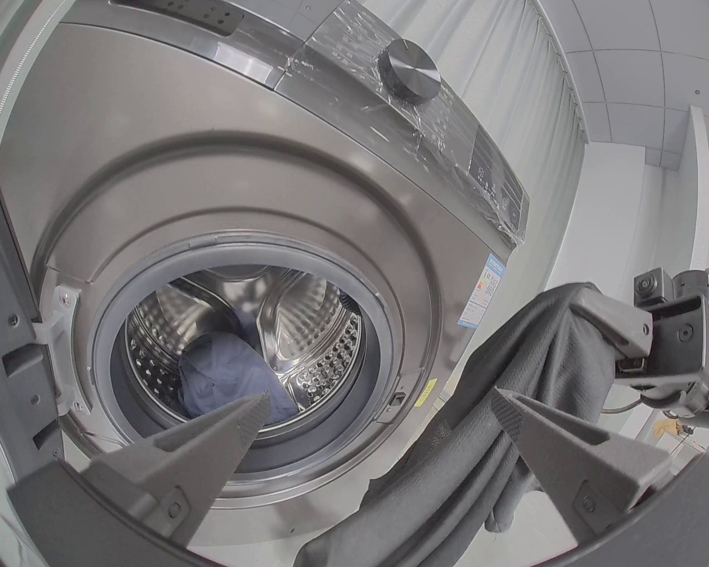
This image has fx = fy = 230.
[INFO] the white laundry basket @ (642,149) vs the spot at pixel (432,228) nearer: White laundry basket not visible.
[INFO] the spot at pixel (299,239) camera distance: 19 cm.
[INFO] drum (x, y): (314,314)
